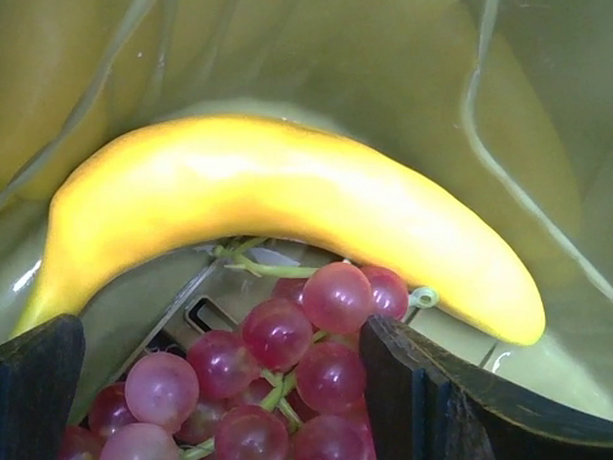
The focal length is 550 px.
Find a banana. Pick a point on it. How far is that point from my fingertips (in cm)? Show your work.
Where the fingertips would meet: pixel (217, 326), depth ≈ 14.9 cm
Banana: pixel (201, 178), depth ≈ 13.7 cm
Forward = object depth - fingertip depth = 13.7 - 14.9 = -1.2 cm
Right of the fingertips ≈ -0.3 cm
Down from the fingertips ≈ -3.8 cm
Straight-line distance = sqrt(forward^2 + right^2 + down^2) = sqrt((-1.2)^2 + (-0.3)^2 + (-3.8)^2) = 4.0 cm
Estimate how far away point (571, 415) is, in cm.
7.9
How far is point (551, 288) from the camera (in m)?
0.181
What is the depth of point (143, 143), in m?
0.139
